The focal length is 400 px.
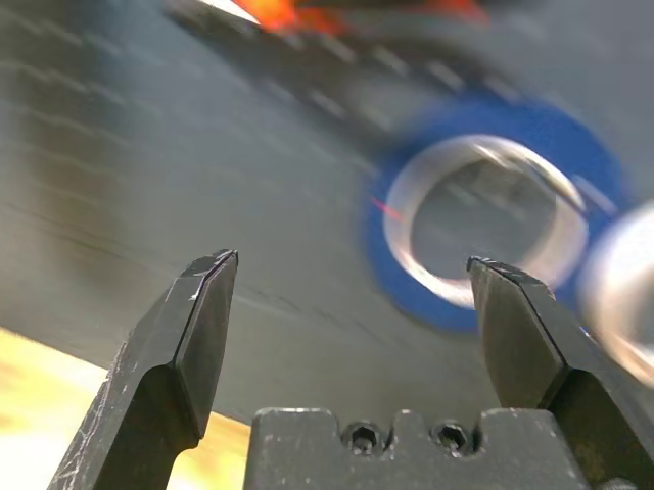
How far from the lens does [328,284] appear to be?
231 mm

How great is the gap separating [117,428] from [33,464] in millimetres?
284

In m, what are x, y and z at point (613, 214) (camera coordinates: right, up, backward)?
(0.129, 0.013, -0.176)

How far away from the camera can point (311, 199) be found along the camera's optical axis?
0.688 ft

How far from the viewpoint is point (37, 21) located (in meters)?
0.203

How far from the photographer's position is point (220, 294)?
11.0 cm

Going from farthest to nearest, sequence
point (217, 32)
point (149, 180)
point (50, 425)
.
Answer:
point (50, 425) → point (149, 180) → point (217, 32)

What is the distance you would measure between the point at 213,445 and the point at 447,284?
0.695 ft

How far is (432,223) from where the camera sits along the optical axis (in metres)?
0.196

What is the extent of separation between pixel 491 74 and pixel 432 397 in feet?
0.610

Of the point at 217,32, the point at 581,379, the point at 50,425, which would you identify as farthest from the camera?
the point at 50,425

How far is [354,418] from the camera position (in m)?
0.274

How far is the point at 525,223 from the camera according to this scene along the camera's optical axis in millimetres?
186

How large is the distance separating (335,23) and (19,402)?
0.342m

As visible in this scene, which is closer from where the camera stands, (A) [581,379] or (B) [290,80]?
(A) [581,379]

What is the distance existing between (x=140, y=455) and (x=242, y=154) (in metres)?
0.161

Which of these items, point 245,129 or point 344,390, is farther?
point 344,390

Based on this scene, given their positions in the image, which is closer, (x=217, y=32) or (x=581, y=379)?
(x=581, y=379)

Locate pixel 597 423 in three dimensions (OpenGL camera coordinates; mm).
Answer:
(50, -32, -72)

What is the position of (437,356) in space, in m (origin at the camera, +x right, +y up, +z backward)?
(0.068, -0.066, -0.235)

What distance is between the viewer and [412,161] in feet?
0.613

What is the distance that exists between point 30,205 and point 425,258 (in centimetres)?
25.2

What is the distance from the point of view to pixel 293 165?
0.204 meters
